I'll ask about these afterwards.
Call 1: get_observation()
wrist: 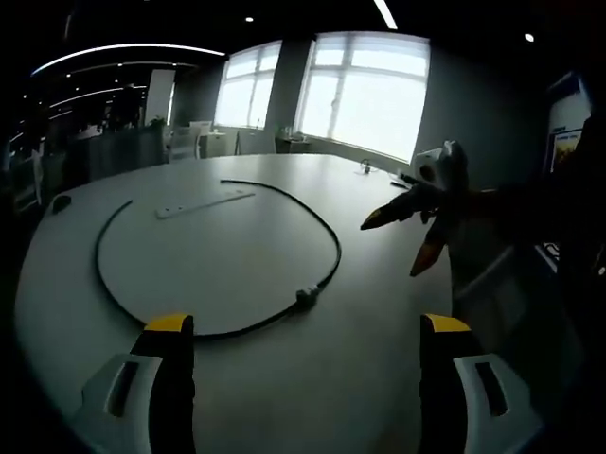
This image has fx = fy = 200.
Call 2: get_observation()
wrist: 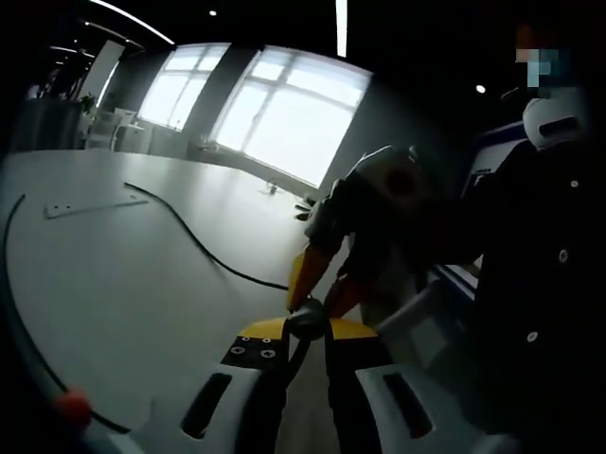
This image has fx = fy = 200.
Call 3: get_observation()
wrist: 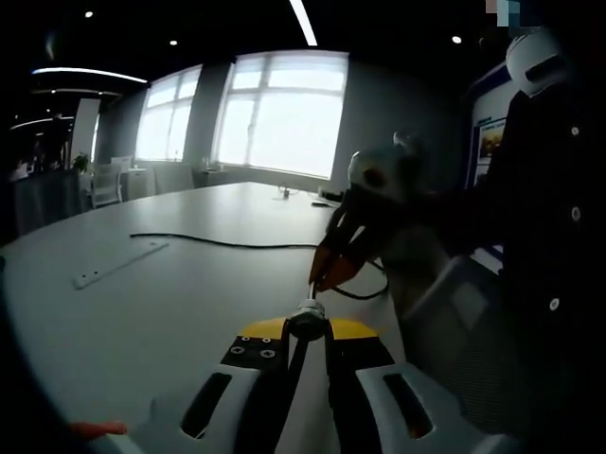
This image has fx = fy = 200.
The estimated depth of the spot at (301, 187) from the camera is 94 inches.
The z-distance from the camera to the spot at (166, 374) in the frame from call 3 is 6 inches.
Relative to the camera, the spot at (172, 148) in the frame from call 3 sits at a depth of 111 inches.
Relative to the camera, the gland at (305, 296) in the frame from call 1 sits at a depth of 10 inches.
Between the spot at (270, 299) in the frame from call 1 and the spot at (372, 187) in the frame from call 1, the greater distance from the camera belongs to the spot at (372, 187) in the frame from call 1.
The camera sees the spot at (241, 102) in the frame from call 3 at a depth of 93 inches.
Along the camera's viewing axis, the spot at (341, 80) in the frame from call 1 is 85 inches out.
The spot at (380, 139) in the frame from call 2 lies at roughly 81 inches from the camera.
